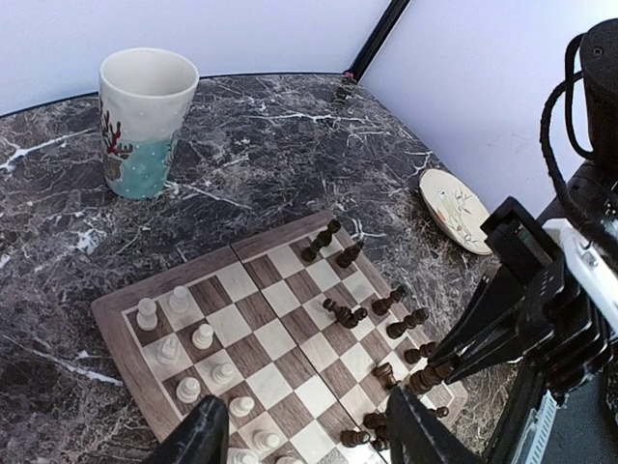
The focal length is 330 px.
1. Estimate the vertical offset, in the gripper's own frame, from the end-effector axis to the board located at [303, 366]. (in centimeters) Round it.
For the arm to point straight at the board located at [303, 366], its up/down shift in the gripper's frame is 13 cm down.
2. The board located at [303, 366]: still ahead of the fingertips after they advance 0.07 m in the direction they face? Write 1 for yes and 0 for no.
1
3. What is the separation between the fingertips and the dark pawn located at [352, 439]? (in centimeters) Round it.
I estimate 19 cm.
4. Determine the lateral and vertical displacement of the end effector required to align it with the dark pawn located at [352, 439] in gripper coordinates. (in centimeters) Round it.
Go 4 cm to the right and 16 cm down.
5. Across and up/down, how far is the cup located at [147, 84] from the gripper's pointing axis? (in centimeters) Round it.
In the tool frame, pointing the fingers straight at the cup located at [147, 84] calls for a shift of 16 cm to the left and 11 cm up.
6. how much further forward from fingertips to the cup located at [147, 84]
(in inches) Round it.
10 in from the fingertips.
